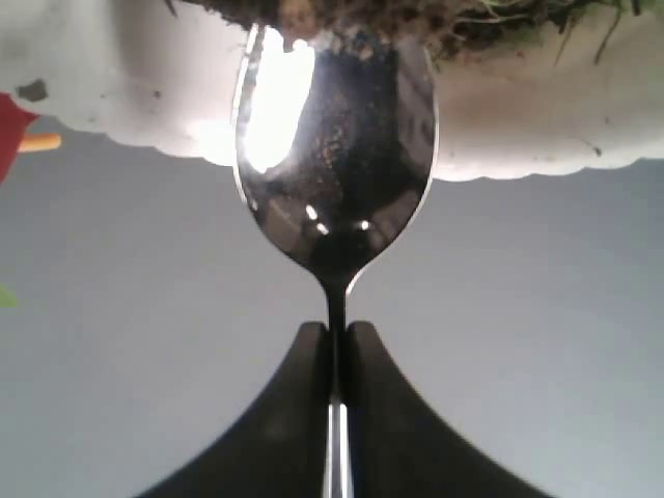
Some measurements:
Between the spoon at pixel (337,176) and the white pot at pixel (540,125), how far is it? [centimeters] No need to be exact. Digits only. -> 5
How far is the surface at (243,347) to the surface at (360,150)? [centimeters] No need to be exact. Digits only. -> 56
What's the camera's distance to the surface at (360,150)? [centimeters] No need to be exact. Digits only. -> 11
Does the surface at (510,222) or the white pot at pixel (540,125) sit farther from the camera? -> surface at (510,222)
